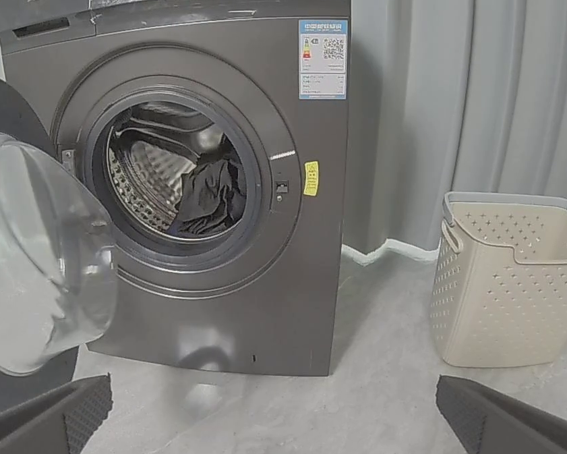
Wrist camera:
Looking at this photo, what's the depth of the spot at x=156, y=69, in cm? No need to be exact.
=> roughly 48 centimeters
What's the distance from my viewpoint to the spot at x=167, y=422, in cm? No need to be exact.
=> roughly 66 centimeters
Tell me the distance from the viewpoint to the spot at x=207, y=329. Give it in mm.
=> roughly 706 millimeters
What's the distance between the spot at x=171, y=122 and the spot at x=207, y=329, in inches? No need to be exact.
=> roughly 19 inches
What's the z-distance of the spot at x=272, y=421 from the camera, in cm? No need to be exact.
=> roughly 67 centimeters
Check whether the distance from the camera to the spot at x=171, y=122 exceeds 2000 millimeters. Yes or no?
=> no
